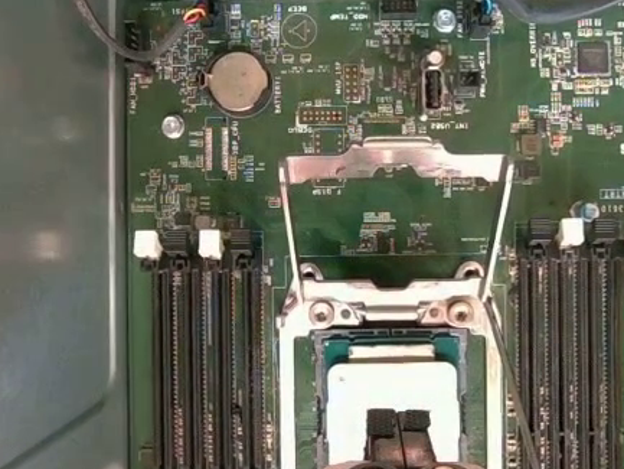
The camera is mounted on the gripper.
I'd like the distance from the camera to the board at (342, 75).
7.7 inches
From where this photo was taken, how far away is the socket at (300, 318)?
7.7 inches
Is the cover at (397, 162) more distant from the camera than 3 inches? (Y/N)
Y
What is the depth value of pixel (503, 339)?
7.5 inches
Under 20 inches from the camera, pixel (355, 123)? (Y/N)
Y
